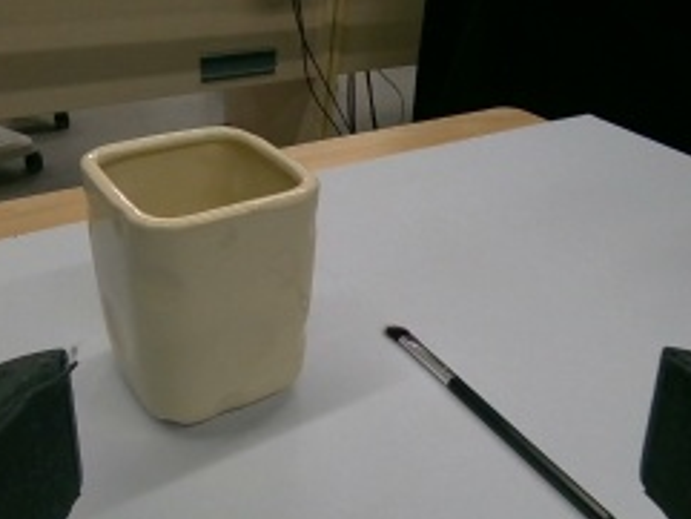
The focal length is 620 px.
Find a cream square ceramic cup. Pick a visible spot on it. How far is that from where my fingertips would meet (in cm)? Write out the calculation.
Where the fingertips would meet: at (352, 374), depth ≈ 11.2 cm
Cream square ceramic cup: at (199, 196), depth ≈ 30.0 cm
Ahead = object depth − fingertip depth = 30.0 − 11.2 = 18.8 cm
Right of the fingertips ≈ -5.6 cm
Down from the fingertips ≈ -7.5 cm
Straight-line distance = √(ahead² + right² + down²) = √(18.8² + (-5.6)² + (-7.5)²) = 21.0 cm
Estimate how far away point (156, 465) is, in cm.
26.6
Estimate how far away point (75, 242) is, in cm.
40.4
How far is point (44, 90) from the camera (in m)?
1.334
